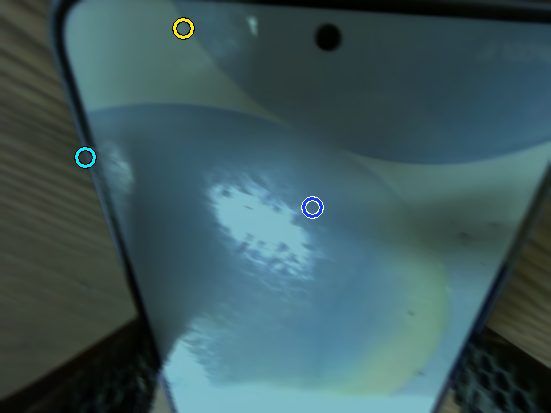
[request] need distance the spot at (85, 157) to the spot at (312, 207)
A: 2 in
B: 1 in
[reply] A
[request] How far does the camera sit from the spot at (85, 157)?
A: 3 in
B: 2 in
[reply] A
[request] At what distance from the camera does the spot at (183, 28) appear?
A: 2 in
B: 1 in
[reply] A
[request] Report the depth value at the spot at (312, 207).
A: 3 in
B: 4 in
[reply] A
